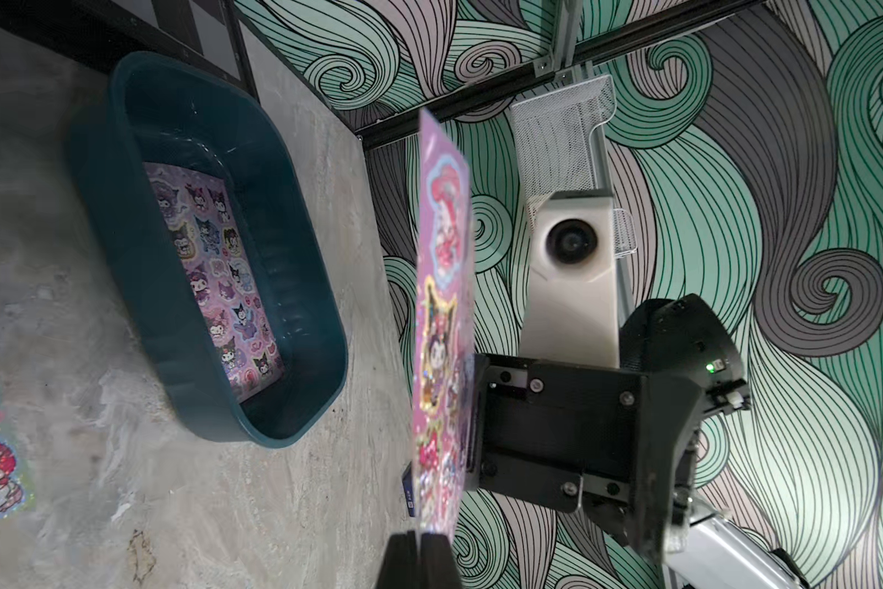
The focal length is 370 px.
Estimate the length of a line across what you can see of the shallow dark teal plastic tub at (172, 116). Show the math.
Physical size: about 16.6 cm
Opposite edges: (119, 286), (306, 210)
Apparent size = sqrt((306 - 119)^2 + (286 - 210)^2) = 202 px
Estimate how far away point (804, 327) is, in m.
0.603
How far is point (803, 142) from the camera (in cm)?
58.6
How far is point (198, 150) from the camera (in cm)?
31.5
